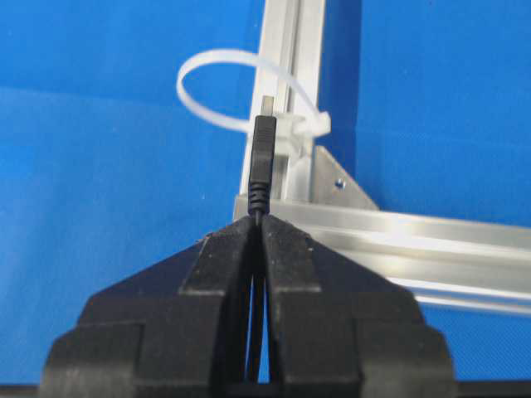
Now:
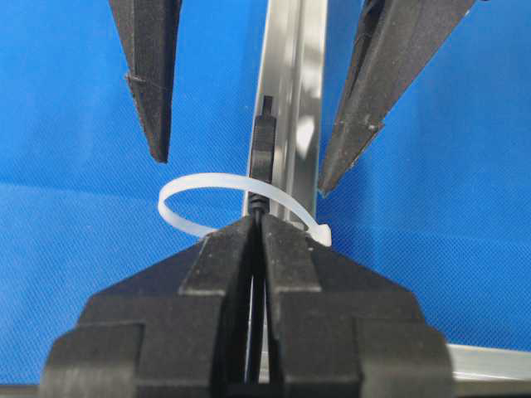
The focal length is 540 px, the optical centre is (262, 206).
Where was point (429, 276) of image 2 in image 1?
[422, 173]
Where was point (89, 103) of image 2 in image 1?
[111, 23]
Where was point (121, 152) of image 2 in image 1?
[141, 65]
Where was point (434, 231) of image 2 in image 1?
[428, 135]
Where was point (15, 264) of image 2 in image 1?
[48, 160]
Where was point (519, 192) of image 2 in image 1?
[509, 101]
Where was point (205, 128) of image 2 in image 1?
[218, 45]
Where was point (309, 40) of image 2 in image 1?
out of view
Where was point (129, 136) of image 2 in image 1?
[149, 52]
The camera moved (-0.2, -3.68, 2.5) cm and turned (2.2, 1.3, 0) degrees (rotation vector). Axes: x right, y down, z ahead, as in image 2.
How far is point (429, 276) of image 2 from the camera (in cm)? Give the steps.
In image 1: (422, 173)
Lens distortion: small
With the camera's turn undone = (422, 173) rotated by (-2.2, -1.3, 0) degrees = (409, 194)
Parallax in y = 194 − 276 = -82 px
Pixels from centre = 194 − 206 = -12 px
Depth = (focal length × move down − pixels from centre × move ahead) / parallax = (540 × (-3.68) − (-12) × 2.5) / (-82) = (-1987.2 − (-30)) / (-82) = -1957.2 / (-82) = 23.9 cm
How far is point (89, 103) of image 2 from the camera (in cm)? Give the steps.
In image 1: (111, 23)
Lens distortion: small
With the camera's turn undone = (111, 23) rotated by (-2.2, -1.3, 0) degrees = (100, 45)
Parallax in y = 45 − 103 = -58 px
Pixels from centre = 45 − 206 = -161 px
Depth = (focal length × move down − pixels from centre × move ahead) / parallax = (540 × (-3.68) − (-161) × 2.5) / (-58) = (-1987.2 − (-402.5)) / (-58) = -1584.7 / (-58) = 27.3 cm
